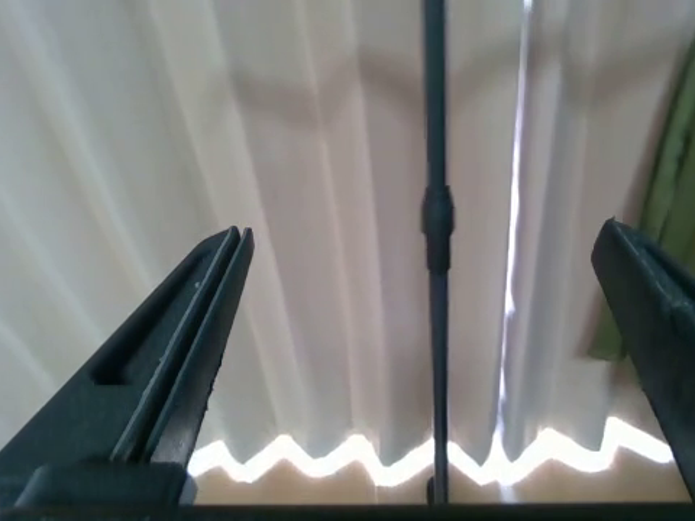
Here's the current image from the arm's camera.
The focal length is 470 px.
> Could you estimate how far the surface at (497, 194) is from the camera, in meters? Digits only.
0.720
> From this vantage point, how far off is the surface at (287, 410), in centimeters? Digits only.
109.5
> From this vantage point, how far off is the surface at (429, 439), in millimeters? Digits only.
1102
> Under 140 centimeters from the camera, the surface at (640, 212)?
Yes.
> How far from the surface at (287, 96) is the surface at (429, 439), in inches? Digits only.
32.9
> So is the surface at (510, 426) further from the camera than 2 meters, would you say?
No.
